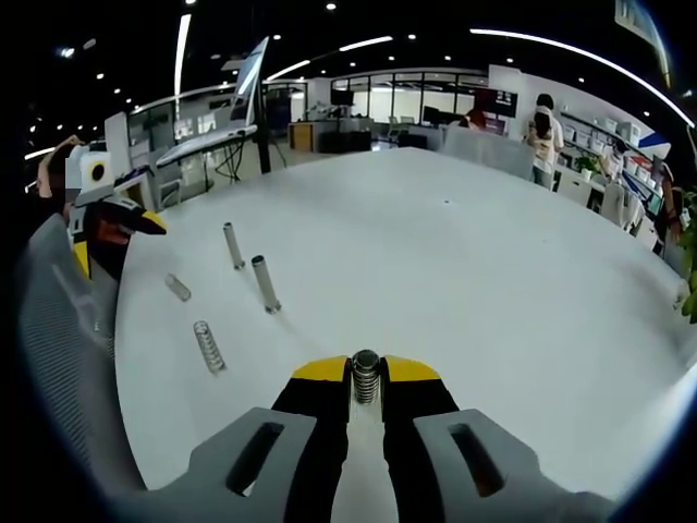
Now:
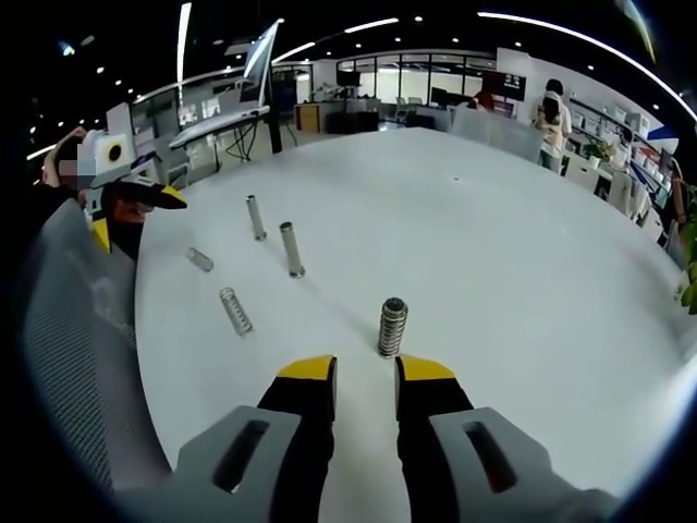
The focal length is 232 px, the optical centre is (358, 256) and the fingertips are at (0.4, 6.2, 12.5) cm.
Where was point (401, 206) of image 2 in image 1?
[387, 233]
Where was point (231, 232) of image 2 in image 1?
[210, 259]
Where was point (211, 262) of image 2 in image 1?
[189, 291]
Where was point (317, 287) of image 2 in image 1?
[292, 324]
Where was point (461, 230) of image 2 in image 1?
[449, 257]
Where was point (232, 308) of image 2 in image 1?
[205, 343]
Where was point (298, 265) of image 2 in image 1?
[274, 300]
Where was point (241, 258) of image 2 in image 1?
[218, 289]
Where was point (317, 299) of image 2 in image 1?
[292, 337]
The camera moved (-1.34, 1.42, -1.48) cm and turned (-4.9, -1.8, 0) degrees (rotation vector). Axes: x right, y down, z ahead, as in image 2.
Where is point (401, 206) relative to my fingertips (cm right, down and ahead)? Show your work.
Match in image 1: (387, 233)
Lens distortion: small
Corrected for the turn = (387, 233) rotated by (4.9, 1.8, 0) degrees = (395, 213)
Disparity in y = 213 − 206 = 7 px, too small to triangulate
Estimated depth ≈ 33.8 cm
Right of the camera ≈ 6.5 cm
Down from the camera ≈ -7.5 cm
From the fingertips = (right, down, depth) − fingertips = (6.5, -7.5, 33.8) − (0.4, 6.2, 12.5) = (6.1, -13.7, 21.3) cm
Would closing now pinch that exact spot? no
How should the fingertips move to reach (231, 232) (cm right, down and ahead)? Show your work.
Match in image 1: (210, 259)
Lens distortion: too large to triangulate
Estimated depth ≈ 29.0 cm
Right of the camera ≈ -17.8 cm
Down from the camera ≈ -3.3 cm
From the fingertips = (right, down, depth) − fingertips = (-17.8, -3.3, 29.0) − (0.4, 6.2, 12.5) = (-18.2, -9.5, 16.5) cm
Would closing now pinch that exact spot? no
